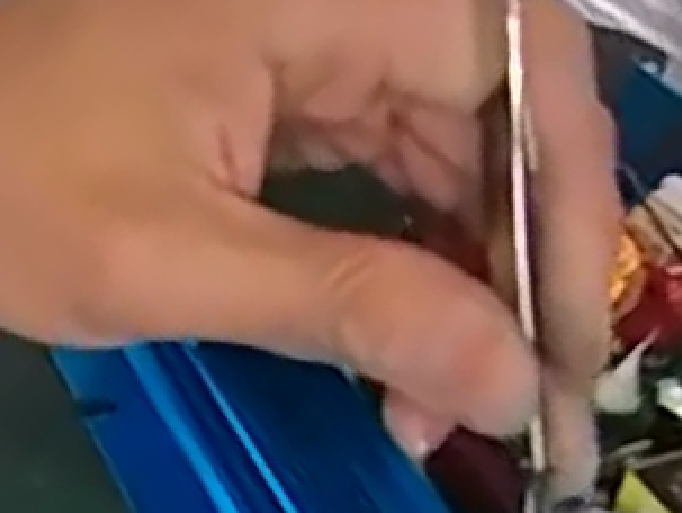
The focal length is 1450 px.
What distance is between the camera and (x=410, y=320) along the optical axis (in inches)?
8.13

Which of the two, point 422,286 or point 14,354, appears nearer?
point 422,286

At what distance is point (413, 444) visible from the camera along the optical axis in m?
0.22

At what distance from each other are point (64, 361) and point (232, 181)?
0.11m

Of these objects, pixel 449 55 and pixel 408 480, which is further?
pixel 408 480

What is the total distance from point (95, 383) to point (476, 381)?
0.421 ft

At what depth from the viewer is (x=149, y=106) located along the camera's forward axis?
0.688 ft

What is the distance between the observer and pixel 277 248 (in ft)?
0.70

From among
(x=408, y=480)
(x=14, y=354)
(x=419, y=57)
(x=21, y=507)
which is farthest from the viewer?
(x=14, y=354)

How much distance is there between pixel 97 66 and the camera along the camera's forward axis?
209mm

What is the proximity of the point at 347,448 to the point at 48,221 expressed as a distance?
5.8 cm

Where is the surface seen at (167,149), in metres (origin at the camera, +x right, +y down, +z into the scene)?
(-0.026, -0.016, 0.213)

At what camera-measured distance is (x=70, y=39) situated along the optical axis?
8.28 inches

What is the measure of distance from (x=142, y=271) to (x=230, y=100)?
28 mm

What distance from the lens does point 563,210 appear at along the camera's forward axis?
198 mm

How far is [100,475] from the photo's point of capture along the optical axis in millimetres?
287

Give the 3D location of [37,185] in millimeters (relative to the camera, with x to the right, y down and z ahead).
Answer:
(-45, -11, 214)

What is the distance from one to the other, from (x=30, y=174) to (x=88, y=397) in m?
0.10

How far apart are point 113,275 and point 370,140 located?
0.05m

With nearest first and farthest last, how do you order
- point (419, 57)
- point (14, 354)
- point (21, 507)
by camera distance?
point (419, 57) < point (21, 507) < point (14, 354)

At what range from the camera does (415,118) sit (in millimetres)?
220

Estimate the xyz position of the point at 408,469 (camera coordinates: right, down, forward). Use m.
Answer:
(0.010, 0.032, 0.224)

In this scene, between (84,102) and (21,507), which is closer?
(84,102)
